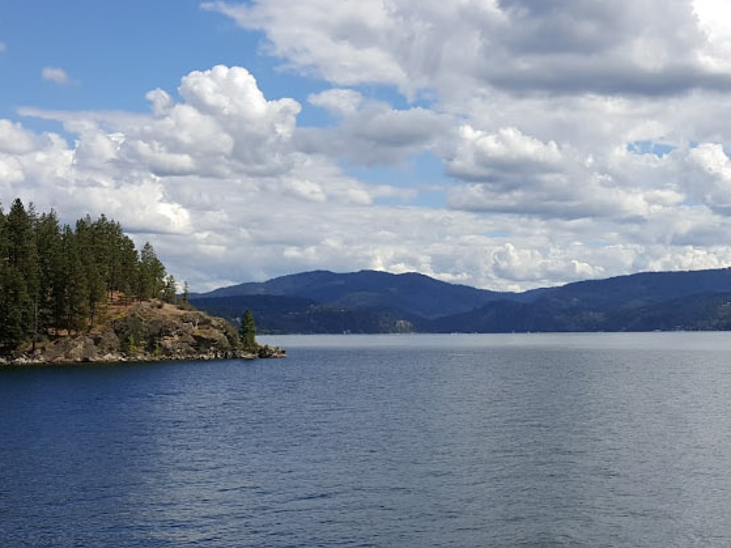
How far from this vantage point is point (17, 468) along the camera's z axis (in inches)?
3062

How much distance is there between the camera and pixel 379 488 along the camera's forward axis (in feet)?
210

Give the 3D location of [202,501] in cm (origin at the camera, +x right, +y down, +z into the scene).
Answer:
(-1028, 1514, 6234)

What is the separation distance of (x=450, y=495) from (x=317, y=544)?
14.8 metres

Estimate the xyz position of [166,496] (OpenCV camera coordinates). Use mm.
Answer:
(-12931, 15272, 64807)

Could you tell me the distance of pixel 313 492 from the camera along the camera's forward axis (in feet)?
208

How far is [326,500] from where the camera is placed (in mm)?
60427

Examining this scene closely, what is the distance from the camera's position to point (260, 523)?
54607 mm

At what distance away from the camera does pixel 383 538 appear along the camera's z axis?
4941 cm

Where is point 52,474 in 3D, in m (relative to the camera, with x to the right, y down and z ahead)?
(-23.22, 15.69, 75.58)

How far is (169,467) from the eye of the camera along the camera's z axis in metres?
77.7

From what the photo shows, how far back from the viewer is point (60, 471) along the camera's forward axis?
7682 cm

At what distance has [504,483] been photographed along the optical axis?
64.6 meters
